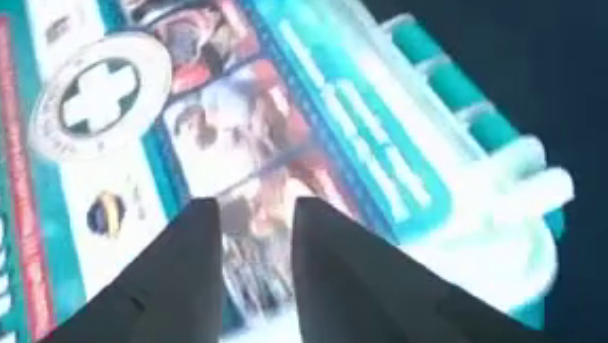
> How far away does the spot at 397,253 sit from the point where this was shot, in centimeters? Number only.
8.7
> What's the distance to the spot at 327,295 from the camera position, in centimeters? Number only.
8.9
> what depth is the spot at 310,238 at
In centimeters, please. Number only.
9.5
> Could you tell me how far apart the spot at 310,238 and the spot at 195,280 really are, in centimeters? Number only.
2.3
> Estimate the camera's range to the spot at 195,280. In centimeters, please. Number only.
7.6
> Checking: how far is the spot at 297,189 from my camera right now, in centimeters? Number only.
13.9
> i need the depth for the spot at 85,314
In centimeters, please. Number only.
6.6
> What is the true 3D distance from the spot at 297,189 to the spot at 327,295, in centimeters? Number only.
5.2
